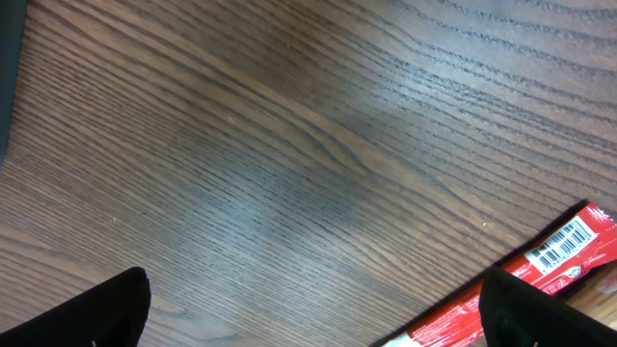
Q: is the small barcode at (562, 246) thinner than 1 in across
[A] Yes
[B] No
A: [A]
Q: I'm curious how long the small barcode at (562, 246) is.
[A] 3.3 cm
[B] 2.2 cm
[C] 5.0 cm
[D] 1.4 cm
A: [A]
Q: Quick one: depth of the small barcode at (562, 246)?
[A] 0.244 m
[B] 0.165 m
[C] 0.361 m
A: [B]
